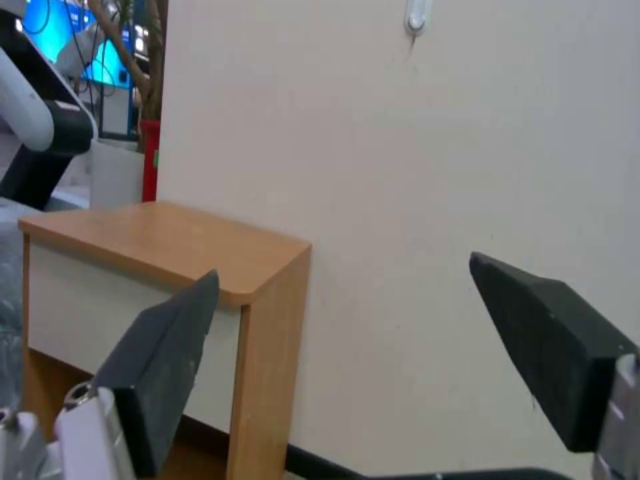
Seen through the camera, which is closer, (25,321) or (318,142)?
(25,321)

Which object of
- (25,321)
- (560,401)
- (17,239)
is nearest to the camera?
(560,401)

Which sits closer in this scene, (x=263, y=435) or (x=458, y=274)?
(x=263, y=435)

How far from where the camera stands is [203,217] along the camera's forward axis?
0.767 metres

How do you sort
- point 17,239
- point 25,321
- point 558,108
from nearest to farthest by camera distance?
point 25,321
point 558,108
point 17,239

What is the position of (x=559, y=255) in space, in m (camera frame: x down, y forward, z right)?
(0.020, 0.643, 0.479)

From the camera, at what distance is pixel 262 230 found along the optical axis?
768mm

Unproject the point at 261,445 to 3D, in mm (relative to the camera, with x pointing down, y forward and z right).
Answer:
(267, 563, -104)

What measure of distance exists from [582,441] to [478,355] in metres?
0.704

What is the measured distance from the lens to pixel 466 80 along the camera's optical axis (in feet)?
2.093

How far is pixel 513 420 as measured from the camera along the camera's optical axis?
0.710 m

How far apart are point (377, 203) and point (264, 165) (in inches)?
10.62

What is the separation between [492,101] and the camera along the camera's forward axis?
63.2 cm

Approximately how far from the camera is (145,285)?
45.8 centimetres

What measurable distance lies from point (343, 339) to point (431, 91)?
45.4 cm

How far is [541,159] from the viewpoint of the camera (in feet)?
2.057

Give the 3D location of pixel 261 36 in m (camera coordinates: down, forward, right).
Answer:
(-0.344, 0.720, -0.133)

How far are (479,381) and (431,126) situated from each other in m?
0.432

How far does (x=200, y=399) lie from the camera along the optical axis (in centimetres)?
47.5

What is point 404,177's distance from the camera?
0.691 m

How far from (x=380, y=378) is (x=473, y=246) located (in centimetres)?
31.0

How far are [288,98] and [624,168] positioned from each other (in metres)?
0.665
